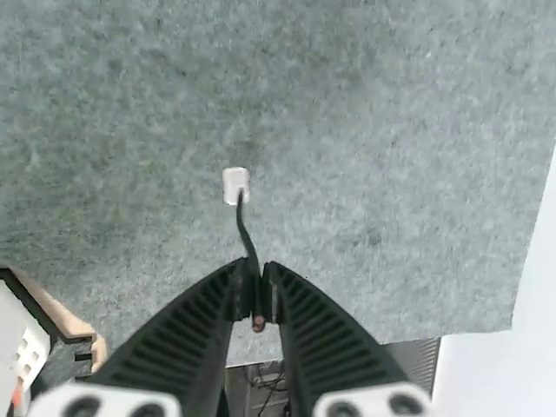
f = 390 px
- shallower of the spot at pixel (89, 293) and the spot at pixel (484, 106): the spot at pixel (89, 293)
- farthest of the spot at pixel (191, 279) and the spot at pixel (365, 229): the spot at pixel (365, 229)
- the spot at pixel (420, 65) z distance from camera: 0.307 m
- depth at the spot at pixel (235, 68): 0.255 m
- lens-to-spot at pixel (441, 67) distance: 0.314 m
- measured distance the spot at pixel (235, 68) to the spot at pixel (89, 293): 0.173 m
